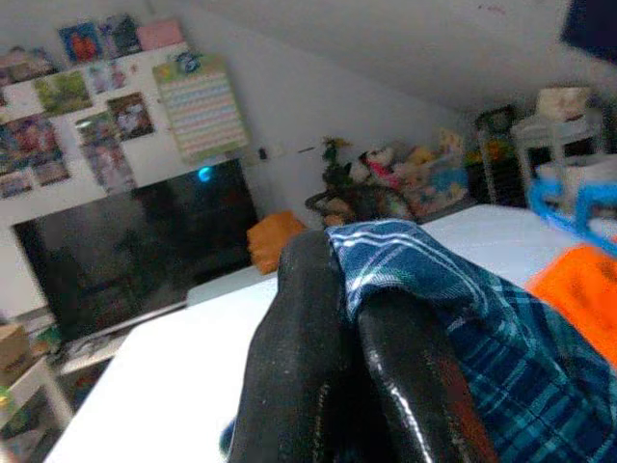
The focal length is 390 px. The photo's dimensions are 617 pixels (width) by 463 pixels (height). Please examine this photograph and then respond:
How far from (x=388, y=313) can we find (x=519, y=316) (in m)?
0.036

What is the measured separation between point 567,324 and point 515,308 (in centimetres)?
1.6

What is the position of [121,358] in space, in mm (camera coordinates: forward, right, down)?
(724, -353, 232)

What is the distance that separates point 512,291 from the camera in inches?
3.39

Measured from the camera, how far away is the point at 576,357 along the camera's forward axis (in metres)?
0.082

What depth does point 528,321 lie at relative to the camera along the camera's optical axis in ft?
0.270

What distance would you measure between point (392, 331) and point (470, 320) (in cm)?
2.3

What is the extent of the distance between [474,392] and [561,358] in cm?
2.1

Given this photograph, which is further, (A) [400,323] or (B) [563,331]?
(B) [563,331]

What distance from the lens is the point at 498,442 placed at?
0.242 feet

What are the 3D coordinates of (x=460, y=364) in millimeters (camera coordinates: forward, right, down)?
(76, 28, 25)

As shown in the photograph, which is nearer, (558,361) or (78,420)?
(558,361)

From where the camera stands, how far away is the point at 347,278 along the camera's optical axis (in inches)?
2.79

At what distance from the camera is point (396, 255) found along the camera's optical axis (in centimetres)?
7.3

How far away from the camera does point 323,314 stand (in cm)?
6.3

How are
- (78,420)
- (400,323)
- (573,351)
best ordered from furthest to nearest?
(78,420) > (573,351) > (400,323)

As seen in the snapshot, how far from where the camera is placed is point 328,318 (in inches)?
2.47

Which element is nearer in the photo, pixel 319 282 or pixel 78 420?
pixel 319 282

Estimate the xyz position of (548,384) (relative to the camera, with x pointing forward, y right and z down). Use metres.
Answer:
(0.077, 0.046, 0.030)

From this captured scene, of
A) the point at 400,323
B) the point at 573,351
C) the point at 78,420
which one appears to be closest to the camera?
the point at 400,323

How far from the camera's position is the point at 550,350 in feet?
0.262
